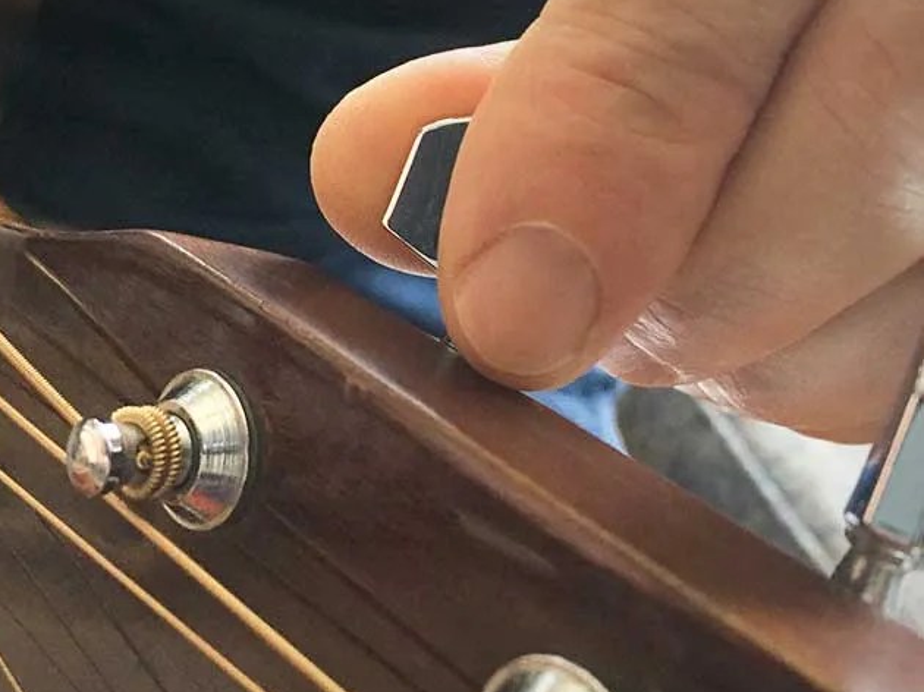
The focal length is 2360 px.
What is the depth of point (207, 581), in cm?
22.0
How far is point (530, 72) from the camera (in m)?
0.191
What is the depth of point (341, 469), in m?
0.206
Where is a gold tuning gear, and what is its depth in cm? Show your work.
Location: (170, 450)
Endpoints: (66, 464), (253, 442)
Apparent size = sqrt((253 - 66)^2 + (464 - 442)^2) = 188 px
Physical size ≈ 1.7 cm
Distance = focal length * physical size / apparent size = 2360 * 1.7 / 188 = 21.3 cm
